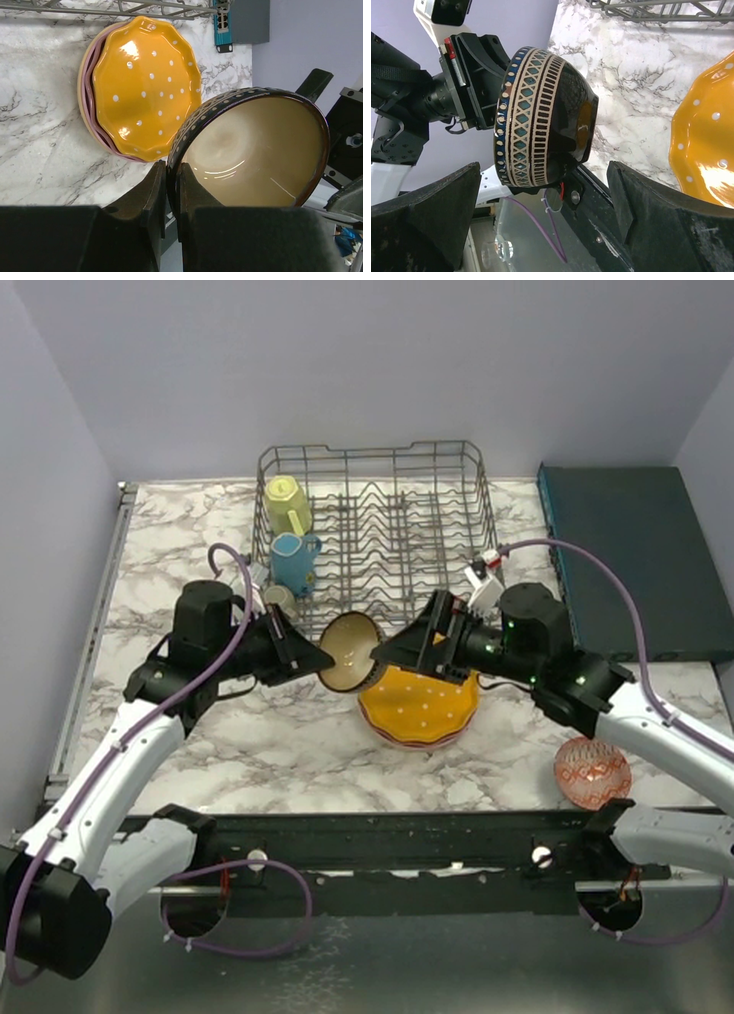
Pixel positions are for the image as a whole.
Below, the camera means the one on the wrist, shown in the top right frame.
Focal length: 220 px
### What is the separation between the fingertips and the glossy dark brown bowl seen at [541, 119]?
3.4 centimeters

